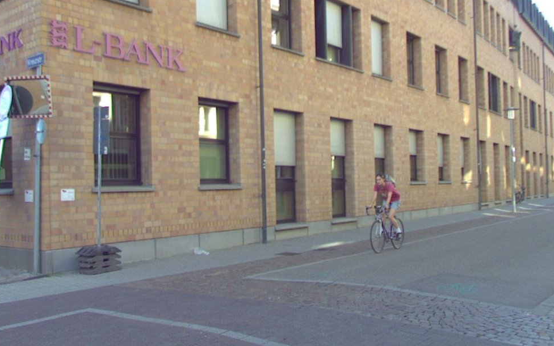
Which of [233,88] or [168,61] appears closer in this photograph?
[168,61]

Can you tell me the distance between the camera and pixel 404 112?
2252 cm

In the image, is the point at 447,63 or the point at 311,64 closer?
the point at 311,64

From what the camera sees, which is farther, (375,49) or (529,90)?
(529,90)

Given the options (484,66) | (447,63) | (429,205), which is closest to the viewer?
(429,205)

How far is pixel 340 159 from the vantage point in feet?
63.8

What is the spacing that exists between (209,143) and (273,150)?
2.26 metres

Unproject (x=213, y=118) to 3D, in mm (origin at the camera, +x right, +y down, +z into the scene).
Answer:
(-1620, -1356, 14363)

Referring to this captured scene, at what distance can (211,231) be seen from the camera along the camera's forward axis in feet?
43.5

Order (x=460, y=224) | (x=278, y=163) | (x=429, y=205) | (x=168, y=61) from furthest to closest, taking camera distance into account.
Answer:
(x=429, y=205)
(x=460, y=224)
(x=278, y=163)
(x=168, y=61)

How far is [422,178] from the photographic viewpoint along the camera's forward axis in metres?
24.1

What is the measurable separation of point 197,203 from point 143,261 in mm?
2007

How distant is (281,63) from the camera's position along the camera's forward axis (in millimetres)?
15876

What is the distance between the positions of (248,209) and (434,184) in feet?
41.4

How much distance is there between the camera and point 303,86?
16772 mm

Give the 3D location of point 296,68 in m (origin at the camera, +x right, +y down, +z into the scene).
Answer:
(0.53, -2.91, 16.48)

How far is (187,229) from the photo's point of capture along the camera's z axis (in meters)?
12.6

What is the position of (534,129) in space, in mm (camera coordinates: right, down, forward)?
(18863, -3137, 44876)

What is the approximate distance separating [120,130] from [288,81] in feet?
19.4

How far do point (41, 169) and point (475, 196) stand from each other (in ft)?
78.5

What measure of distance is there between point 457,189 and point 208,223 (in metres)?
16.9

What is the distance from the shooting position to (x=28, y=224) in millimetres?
9833

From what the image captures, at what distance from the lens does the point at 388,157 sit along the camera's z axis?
21.7 metres
